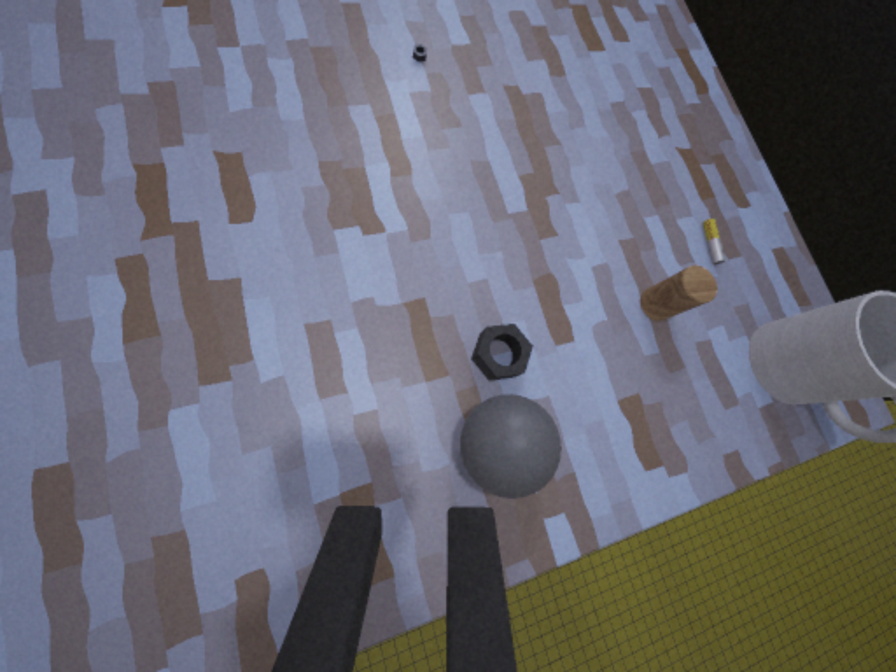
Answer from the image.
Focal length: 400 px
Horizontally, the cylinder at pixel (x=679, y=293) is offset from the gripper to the right.
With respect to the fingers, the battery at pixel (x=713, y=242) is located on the right.
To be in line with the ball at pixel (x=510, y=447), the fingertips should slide 4.6 cm right.
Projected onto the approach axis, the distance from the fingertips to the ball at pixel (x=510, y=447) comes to 10.7 cm.
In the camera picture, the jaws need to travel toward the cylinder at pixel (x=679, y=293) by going up.
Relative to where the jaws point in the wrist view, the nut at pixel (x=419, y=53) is 23.1 cm up.
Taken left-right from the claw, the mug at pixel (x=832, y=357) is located 29.7 cm right.
